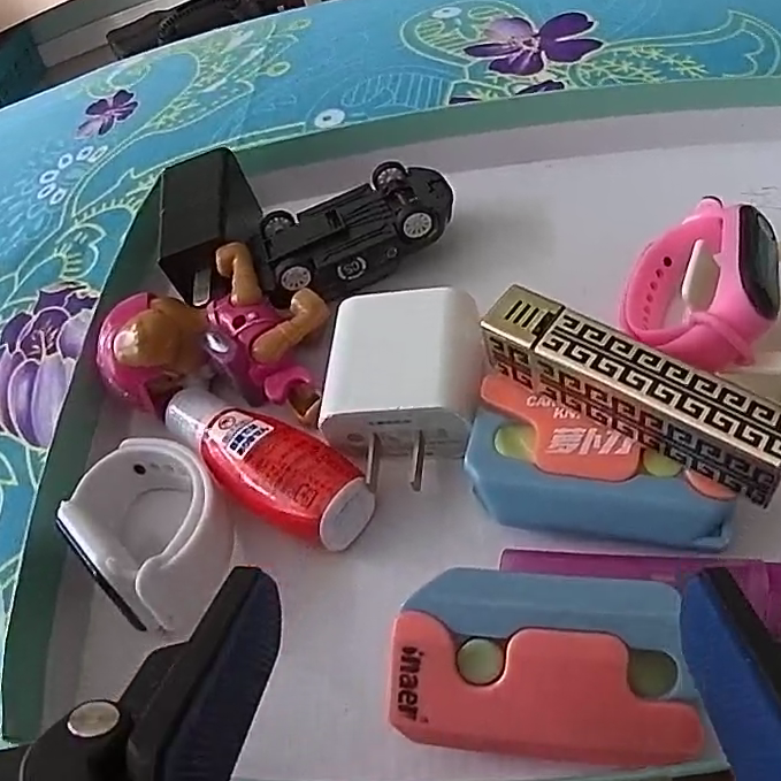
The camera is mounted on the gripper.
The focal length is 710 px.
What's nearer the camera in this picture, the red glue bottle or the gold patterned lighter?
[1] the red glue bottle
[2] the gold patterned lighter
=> 2
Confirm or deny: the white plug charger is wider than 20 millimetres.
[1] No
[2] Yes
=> 2
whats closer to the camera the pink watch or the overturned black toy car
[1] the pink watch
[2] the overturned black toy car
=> 1
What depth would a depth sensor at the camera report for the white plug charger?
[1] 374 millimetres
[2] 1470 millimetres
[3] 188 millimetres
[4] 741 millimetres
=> 3
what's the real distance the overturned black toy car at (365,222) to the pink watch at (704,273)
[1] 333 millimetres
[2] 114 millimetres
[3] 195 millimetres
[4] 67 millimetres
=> 2
